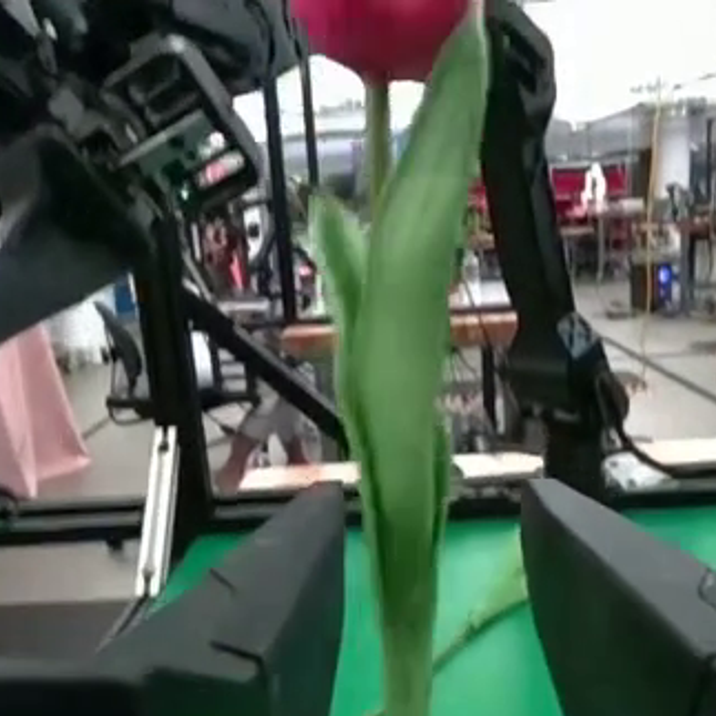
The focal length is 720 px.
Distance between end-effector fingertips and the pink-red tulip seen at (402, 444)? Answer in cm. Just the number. 1.2
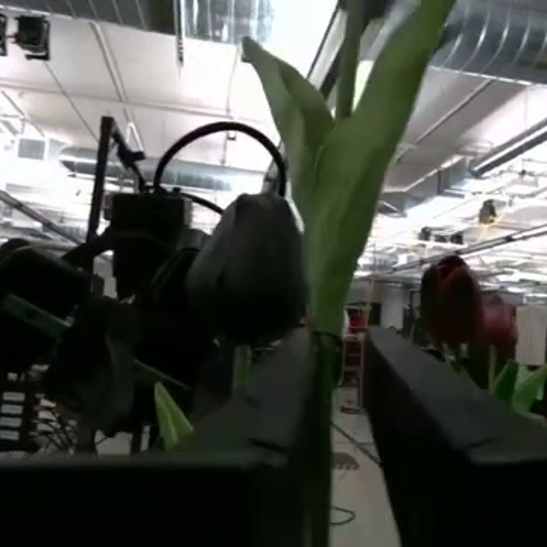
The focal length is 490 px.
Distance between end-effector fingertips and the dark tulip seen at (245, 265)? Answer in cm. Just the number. 4.3
